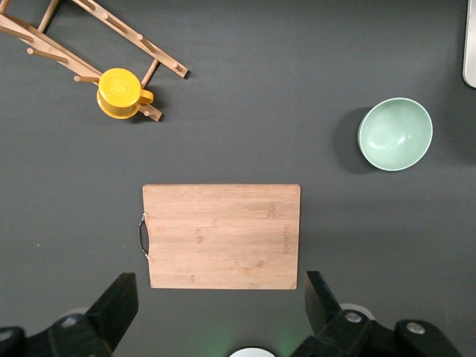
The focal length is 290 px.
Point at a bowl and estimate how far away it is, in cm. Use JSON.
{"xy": [396, 132], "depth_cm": 57.5}
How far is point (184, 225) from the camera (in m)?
0.624
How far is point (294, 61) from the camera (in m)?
0.564
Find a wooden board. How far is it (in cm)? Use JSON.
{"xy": [219, 236], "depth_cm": 62.6}
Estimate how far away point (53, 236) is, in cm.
64.9
